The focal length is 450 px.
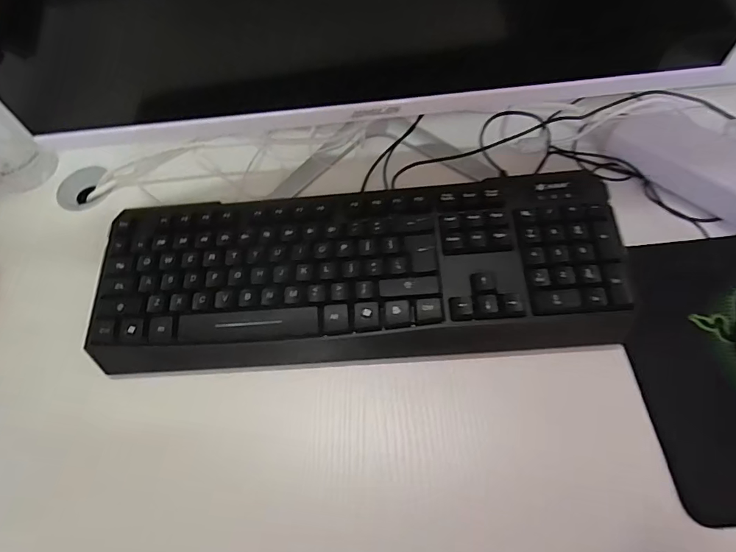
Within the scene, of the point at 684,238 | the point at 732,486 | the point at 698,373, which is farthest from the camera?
the point at 684,238

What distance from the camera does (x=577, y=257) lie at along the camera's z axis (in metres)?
0.358

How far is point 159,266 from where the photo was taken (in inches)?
15.11

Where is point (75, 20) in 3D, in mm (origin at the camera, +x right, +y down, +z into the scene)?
(-374, -326, 581)

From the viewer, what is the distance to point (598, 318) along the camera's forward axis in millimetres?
345

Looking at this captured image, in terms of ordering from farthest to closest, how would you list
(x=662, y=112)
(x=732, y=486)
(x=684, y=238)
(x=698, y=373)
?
(x=662, y=112)
(x=684, y=238)
(x=698, y=373)
(x=732, y=486)

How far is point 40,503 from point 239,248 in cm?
24.5

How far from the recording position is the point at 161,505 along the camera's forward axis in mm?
395

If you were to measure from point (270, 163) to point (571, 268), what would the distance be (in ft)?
1.005

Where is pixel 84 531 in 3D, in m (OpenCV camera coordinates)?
(-0.224, 0.202, 0.359)

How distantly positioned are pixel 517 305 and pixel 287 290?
181 mm

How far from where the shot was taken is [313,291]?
0.365 meters

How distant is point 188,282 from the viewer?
0.376 m

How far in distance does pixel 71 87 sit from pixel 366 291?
20.32 inches

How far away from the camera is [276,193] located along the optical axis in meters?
0.452

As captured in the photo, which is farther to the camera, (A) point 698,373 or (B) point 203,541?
(B) point 203,541

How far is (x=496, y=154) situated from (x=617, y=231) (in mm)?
131

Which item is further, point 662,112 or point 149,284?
point 662,112

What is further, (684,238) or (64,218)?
(64,218)

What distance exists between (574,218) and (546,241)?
3.2 cm

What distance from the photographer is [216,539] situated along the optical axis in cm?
40.7

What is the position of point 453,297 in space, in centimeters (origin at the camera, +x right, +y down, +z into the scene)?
(6.7, 1.7, 35.6)

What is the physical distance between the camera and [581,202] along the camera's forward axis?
1.253ft
